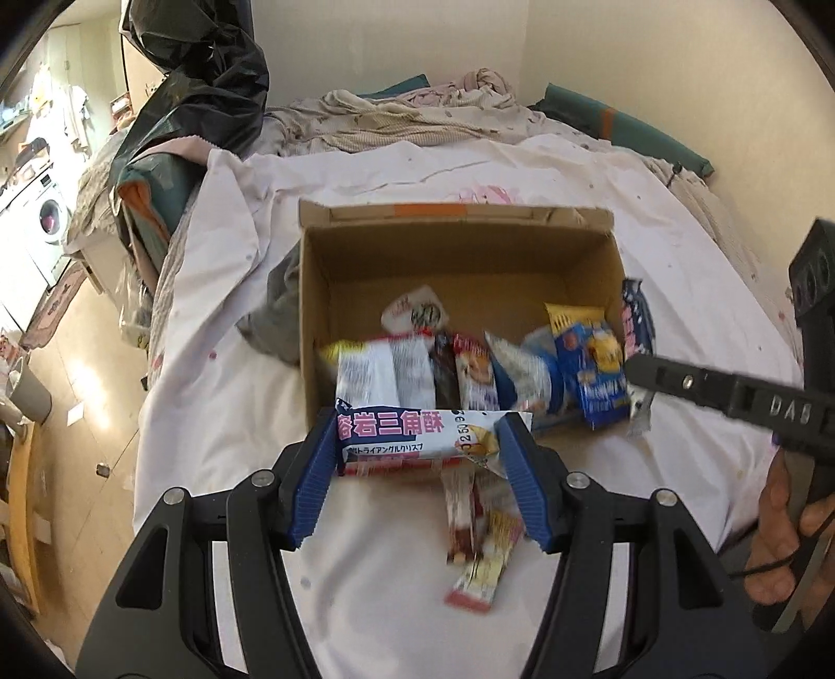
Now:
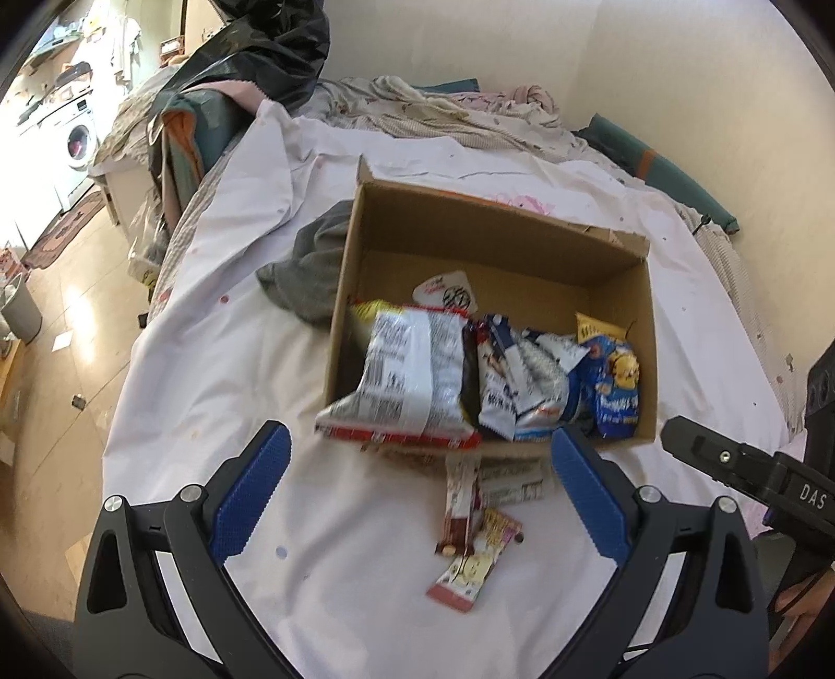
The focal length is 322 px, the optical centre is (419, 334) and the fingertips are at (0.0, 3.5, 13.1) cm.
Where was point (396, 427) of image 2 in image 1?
[377, 460]
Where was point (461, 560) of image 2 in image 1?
[473, 566]
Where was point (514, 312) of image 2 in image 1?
[487, 315]
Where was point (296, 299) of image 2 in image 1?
[276, 344]
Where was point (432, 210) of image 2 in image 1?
[380, 237]
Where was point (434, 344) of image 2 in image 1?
[401, 373]
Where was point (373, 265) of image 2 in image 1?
[342, 297]
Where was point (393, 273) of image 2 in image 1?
[361, 301]
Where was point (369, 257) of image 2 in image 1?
[336, 290]
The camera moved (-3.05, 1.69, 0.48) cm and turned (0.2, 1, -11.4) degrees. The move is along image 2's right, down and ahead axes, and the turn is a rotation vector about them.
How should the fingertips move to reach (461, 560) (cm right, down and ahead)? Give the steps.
Match in image 1: (473, 566)
Lens distortion: too large to triangulate
Depth ≈ 20.6 cm
Right of the camera ≈ 3.4 cm
Down from the camera ≈ 17.7 cm
Offset = (right, down, depth) − fingertips = (3.4, 17.7, 20.6) − (0.0, 3.5, 13.1) = (3.4, 14.2, 7.5) cm
Between the fingers? no
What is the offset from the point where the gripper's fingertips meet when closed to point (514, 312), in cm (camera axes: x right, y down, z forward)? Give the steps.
Match in image 1: (487, 315)
Lens distortion: small
With the camera's turn undone = (487, 315) rotated by (-0.2, -1, 11.4) degrees = (483, 329)
Parallax in x = 483 − 514 = -31 px
Pixels from centre = 483 − 419 = 64 px
Depth = (focal length × move right − pixels from centre × move ahead) / parallax = (322 × (-3.05) − 64 × 0.48) / (-31) = (-982.1 − 30.72) / (-31) = -1012.82 / (-31) = 32.7 cm
Right of the camera ≈ 9.9 cm
Down from the camera ≈ -2.3 cm
Offset = (right, down, depth) − fingertips = (9.9, -2.3, 32.7) − (0.0, 3.5, 13.1) = (9.9, -5.8, 19.6) cm
Between the fingers? no
